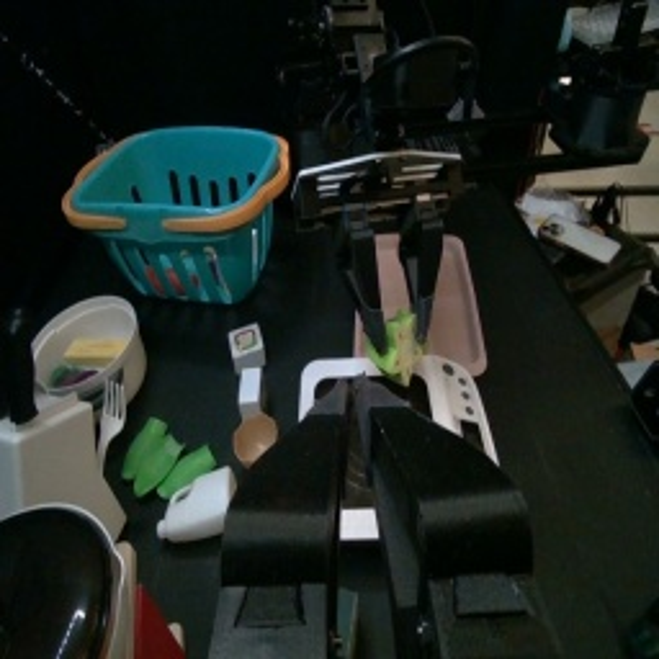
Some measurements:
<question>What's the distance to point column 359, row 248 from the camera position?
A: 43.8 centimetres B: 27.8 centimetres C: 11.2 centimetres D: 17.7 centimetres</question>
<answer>B: 27.8 centimetres</answer>
